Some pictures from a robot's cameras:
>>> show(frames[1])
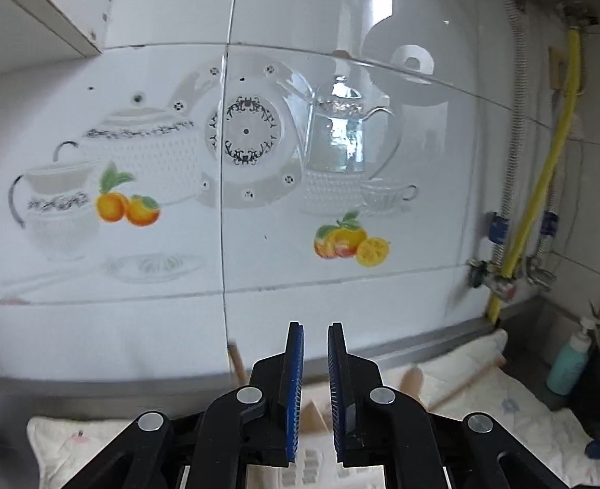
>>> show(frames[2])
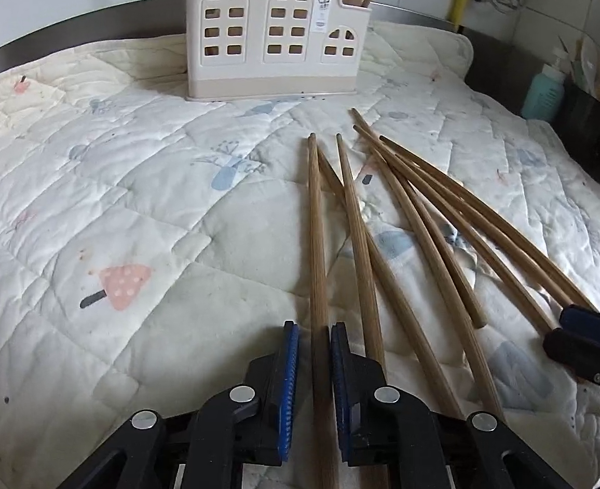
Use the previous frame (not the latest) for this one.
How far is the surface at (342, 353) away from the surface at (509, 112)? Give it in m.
0.486 m.
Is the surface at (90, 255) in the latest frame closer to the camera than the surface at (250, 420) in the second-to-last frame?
No.
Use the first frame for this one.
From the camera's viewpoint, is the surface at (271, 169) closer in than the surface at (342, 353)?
No.
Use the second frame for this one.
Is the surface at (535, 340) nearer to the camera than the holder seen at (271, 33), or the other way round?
The surface at (535, 340).
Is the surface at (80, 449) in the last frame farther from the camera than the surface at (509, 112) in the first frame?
No.
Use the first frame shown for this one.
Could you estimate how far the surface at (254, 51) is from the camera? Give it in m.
0.264 m.
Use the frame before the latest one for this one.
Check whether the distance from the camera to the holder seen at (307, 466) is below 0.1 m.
No.
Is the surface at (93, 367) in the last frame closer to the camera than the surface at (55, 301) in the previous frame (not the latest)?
Yes.
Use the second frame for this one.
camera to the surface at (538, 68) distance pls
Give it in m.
0.439 m.
